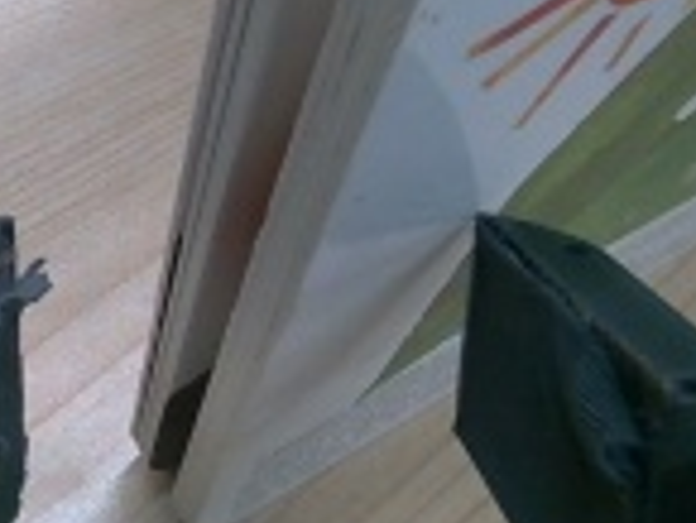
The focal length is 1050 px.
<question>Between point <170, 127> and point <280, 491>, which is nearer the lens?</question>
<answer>point <280, 491></answer>
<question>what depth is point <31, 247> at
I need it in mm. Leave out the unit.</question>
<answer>170</answer>
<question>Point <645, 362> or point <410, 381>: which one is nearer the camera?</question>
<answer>point <645, 362></answer>
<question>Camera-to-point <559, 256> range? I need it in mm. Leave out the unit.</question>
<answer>95</answer>
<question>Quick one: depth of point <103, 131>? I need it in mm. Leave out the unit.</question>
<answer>187</answer>
